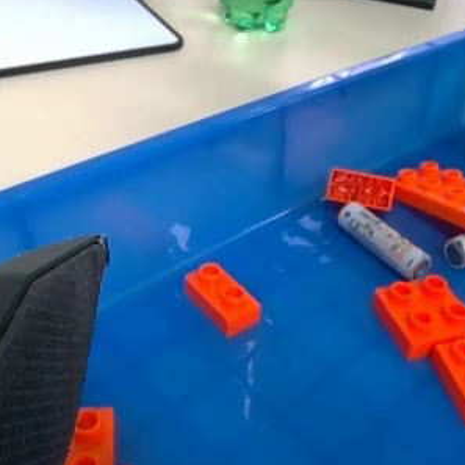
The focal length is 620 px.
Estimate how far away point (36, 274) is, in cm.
7.8
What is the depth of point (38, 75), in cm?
40.2
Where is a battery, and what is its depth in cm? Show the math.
Pixel: (365, 226)
Opposite edges: (341, 208), (426, 273)
Apparent span = sqrt((426 - 341)^2 + (273 - 208)^2) = 107 px
True span: about 4.8 cm
Depth = focal length * true span / apparent span = 620 * 4.8 / 107 = 27.8 cm
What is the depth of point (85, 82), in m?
0.400
